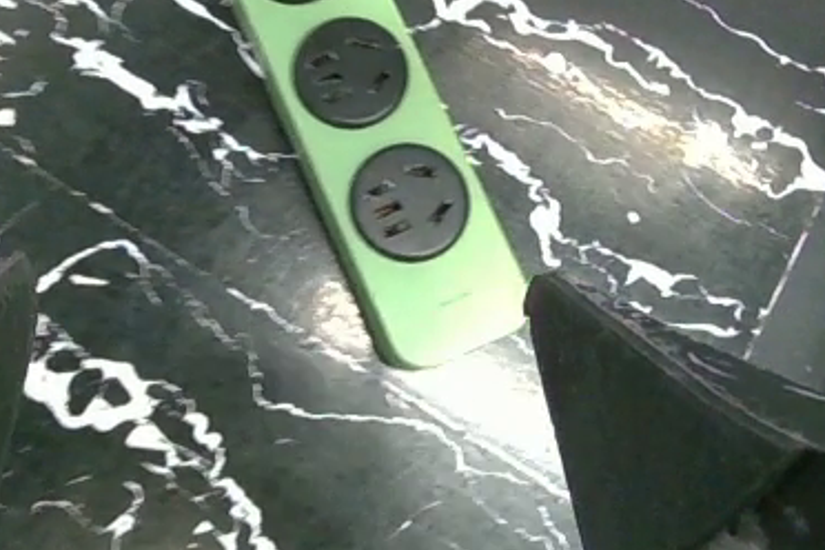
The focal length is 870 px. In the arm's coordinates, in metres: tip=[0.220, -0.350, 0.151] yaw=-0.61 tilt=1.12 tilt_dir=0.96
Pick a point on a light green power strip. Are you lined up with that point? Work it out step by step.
Light green power strip: at (440, 284)
Spot straight below the gripper: (286, 343)
Offset right in the image ≈ 0.047 m
Offset up in the image ≈ 0.015 m
Image right, in the arm's axes = (cos(yaw), sin(yaw)) = (cos(-0.61), sin(-0.61)) = (0.820, -0.573)
Image up, in the arm's axes = (-sin(yaw), cos(yaw)) = (0.573, 0.820)
Move = offset right · image right + offset up · image up = 0.047 · (0.820, -0.573) + 0.015 · (0.573, 0.820) = (0.047, -0.015) m
New position = tip + move = (0.220, -0.350) + (0.047, -0.015) = (0.267, -0.365) m
Length of the move = √(0.047² + (-0.015)²) = 0.049 m
Lined up (within 0.02 m)? 0.049 ≥ 0.02, so no
